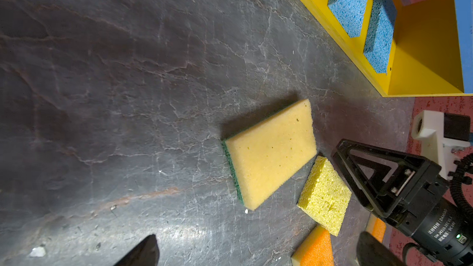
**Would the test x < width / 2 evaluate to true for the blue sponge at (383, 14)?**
no

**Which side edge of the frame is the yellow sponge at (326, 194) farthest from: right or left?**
left

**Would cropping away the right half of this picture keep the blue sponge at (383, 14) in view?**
no

